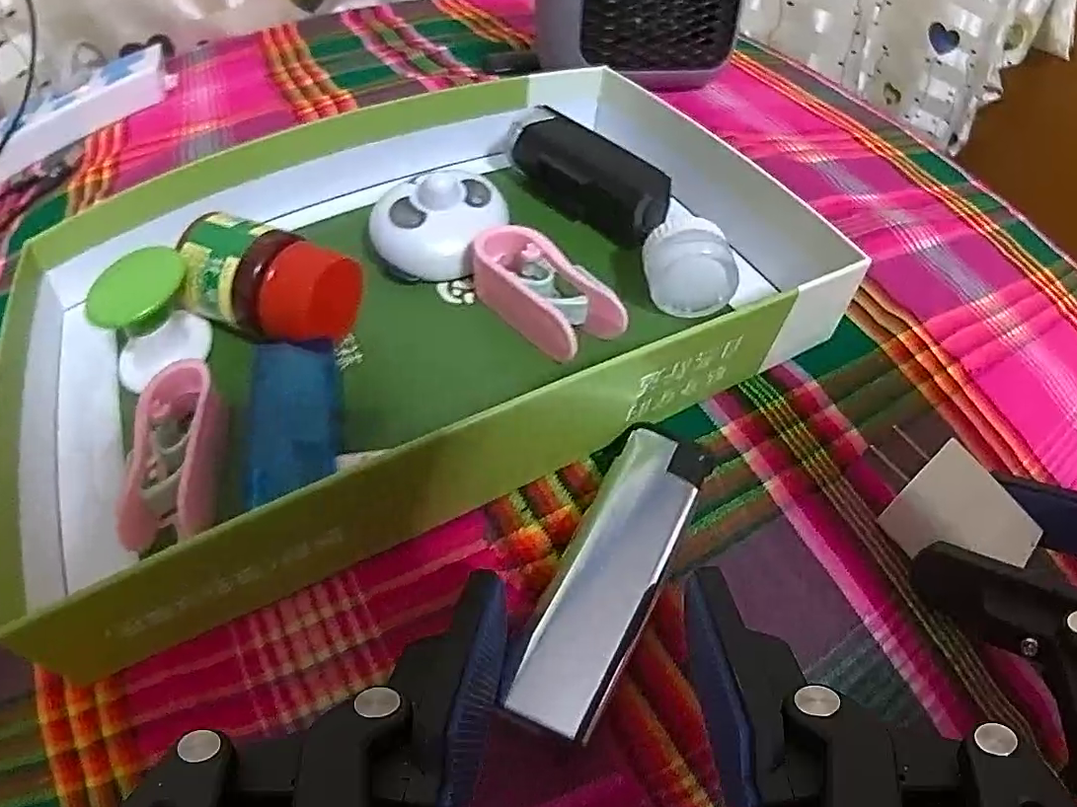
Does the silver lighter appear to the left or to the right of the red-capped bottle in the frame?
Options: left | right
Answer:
right
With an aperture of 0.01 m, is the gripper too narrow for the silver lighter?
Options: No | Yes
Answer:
Yes
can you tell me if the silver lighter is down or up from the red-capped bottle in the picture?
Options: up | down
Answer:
down
